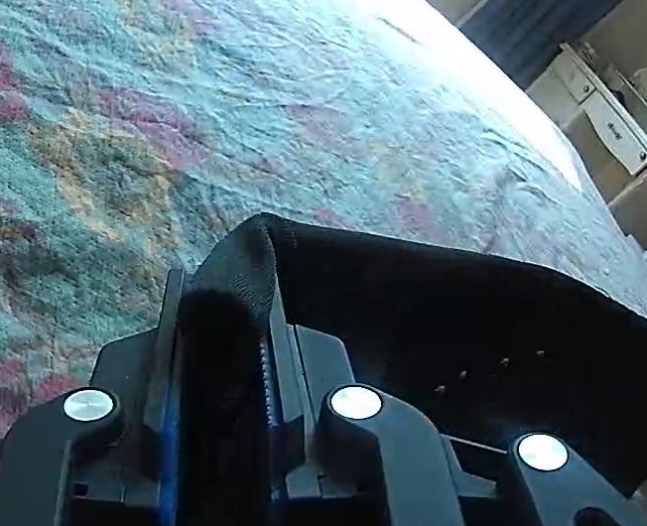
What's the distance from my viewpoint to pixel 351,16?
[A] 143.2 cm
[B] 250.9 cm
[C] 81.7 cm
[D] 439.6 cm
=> C
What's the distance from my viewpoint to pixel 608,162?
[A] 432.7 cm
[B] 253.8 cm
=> B
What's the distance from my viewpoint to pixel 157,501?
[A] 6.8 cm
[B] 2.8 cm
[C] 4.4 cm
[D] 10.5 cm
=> A
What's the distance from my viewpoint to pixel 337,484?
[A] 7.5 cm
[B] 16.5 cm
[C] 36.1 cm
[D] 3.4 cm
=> A
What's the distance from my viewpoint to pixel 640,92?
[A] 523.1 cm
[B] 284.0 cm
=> B
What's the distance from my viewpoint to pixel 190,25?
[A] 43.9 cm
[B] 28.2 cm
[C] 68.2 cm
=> A
